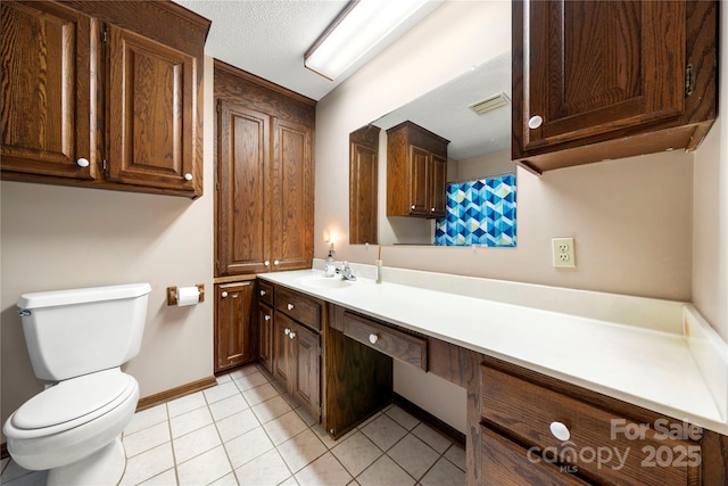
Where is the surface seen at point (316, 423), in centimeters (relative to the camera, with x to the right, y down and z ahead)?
(-28, 107, 151)

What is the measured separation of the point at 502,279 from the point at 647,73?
82 centimetres

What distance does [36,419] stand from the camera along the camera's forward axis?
974 mm

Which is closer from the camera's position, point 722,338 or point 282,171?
point 722,338

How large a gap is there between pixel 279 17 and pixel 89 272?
1852 millimetres

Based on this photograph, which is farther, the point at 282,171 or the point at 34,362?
the point at 282,171

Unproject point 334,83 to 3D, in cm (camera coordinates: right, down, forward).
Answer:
(-24, -132, 213)

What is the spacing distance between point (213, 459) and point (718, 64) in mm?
2250

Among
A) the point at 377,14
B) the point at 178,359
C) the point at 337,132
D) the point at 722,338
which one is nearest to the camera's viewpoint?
the point at 722,338

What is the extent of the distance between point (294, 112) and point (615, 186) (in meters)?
2.30

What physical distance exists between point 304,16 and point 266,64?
1.82 feet

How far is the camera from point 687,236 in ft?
2.64

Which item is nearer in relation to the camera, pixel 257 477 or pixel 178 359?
pixel 257 477

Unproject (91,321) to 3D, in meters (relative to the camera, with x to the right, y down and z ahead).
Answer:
(-1.42, 0.41, 1.33)

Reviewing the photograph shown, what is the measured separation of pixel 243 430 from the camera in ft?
4.79

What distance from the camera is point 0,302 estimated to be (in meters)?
1.28

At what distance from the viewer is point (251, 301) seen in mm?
2121

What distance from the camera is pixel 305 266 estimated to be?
243 cm

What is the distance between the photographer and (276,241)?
88.3 inches

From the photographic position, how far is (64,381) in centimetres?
125

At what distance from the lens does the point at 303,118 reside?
238 cm

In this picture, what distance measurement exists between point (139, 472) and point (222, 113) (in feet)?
7.21

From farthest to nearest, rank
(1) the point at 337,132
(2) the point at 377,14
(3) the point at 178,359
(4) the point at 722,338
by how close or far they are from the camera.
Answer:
(1) the point at 337,132, (3) the point at 178,359, (2) the point at 377,14, (4) the point at 722,338
